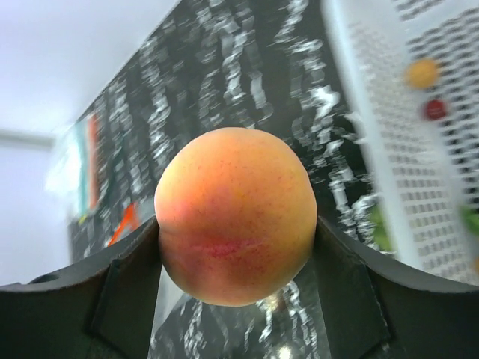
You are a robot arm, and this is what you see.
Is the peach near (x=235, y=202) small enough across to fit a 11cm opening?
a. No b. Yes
b. Yes
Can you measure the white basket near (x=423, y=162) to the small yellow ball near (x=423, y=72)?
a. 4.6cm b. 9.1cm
b. 9.1cm
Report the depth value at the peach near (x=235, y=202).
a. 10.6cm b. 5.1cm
a. 10.6cm
